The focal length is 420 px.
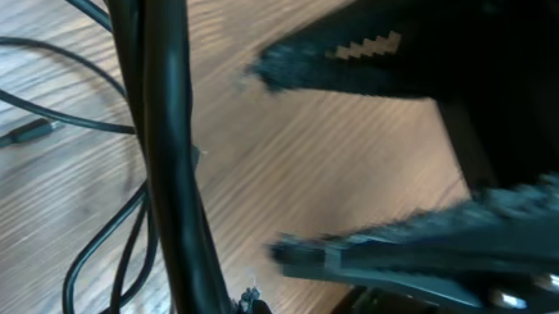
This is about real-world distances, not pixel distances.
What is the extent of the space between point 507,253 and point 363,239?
3.0cm

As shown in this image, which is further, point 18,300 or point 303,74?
point 18,300

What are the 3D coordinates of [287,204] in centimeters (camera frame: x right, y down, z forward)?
(0.7, 4.7, 41.8)

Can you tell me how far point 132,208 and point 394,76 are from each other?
9.50 inches

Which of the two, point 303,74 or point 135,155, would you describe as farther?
point 135,155

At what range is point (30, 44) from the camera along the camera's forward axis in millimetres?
285

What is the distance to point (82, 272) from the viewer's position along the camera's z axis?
0.986 ft

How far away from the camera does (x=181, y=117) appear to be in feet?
0.228

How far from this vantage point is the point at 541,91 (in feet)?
0.402

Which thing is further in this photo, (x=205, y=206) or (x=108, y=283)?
(x=205, y=206)

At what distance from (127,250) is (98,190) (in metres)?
0.054

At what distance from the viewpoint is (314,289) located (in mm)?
436

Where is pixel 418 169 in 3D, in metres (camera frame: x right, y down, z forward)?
(0.175, 0.017, 0.544)

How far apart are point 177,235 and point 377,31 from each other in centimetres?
10.0

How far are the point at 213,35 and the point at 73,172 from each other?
170 mm

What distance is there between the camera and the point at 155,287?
33.4cm

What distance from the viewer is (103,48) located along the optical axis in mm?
316

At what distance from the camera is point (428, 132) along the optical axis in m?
0.558

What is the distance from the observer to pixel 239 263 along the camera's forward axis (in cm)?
38.2

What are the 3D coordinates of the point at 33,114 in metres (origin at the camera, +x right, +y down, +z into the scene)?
(-0.176, -0.031, 0.285)

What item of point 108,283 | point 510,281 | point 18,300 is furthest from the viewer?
point 108,283

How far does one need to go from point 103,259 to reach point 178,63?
28.4 cm

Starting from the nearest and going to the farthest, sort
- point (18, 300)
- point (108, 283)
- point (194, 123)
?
point (18, 300) → point (108, 283) → point (194, 123)
